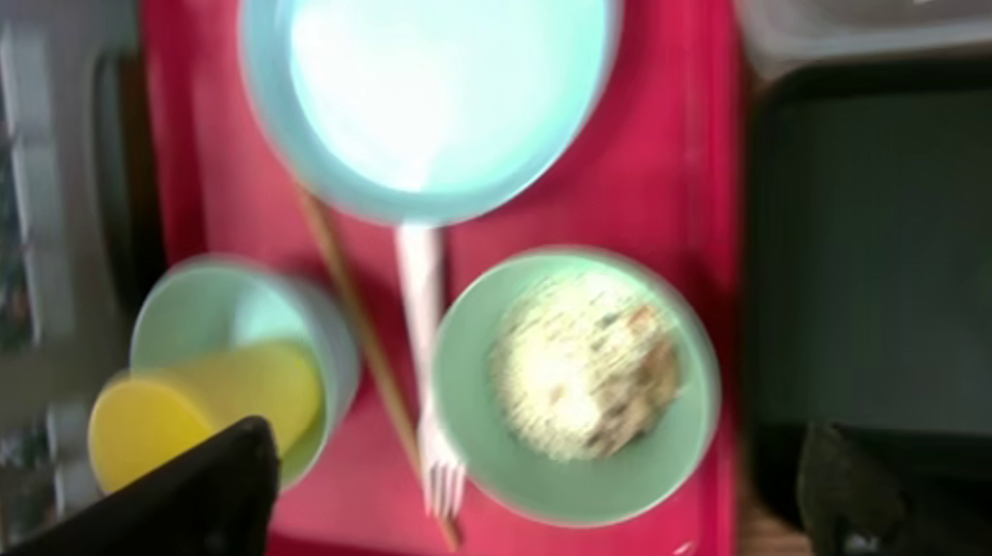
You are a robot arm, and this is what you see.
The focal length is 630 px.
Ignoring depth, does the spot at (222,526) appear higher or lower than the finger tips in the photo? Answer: lower
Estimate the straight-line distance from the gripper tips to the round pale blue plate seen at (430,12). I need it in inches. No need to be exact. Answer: ~10 inches
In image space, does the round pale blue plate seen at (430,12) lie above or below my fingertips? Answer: above
